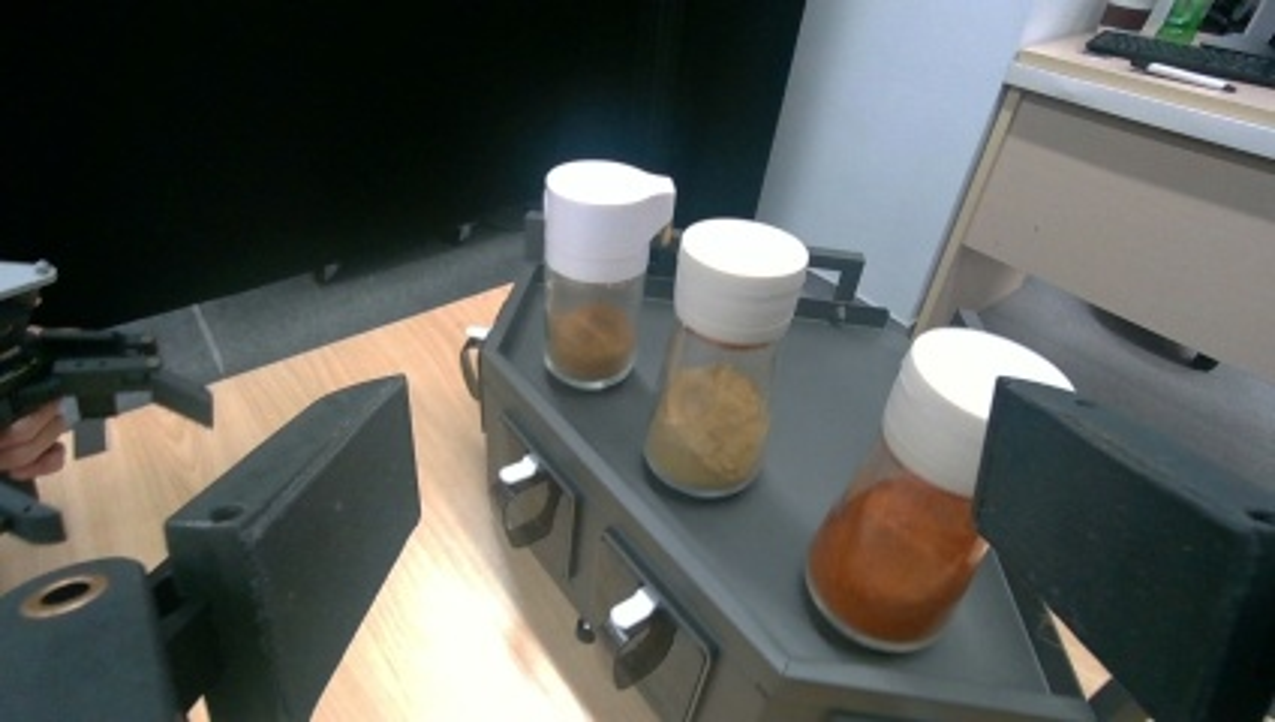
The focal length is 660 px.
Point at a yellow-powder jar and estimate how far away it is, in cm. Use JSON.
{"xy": [726, 359], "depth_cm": 30.2}
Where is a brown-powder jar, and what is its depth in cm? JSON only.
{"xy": [599, 272], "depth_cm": 36.1}
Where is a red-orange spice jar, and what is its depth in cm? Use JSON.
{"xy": [912, 488], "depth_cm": 24.5}
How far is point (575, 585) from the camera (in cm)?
41.0
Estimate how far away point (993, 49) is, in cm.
138.1
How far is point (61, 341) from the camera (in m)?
0.389
